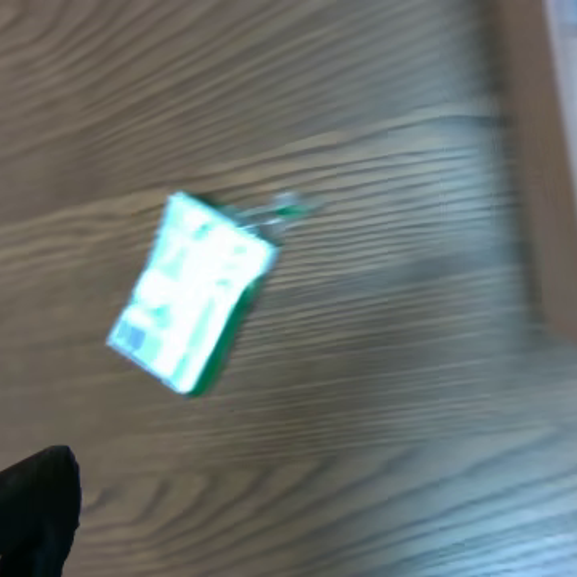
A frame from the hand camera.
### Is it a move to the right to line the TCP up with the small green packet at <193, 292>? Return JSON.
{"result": false}

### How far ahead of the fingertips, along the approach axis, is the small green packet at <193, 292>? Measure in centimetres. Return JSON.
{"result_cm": 15.4}

